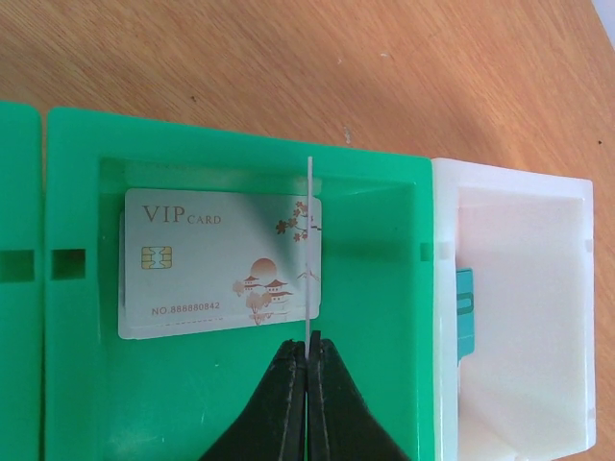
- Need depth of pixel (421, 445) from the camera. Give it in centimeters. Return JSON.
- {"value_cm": 13.6}
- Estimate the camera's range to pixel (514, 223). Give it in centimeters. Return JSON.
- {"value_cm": 22.2}
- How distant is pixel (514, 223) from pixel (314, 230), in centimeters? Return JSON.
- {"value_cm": 12.6}
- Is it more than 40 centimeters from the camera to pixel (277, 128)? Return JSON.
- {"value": false}
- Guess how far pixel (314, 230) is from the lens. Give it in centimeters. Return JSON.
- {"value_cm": 18.4}
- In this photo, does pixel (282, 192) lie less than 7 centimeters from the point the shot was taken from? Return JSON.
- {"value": false}
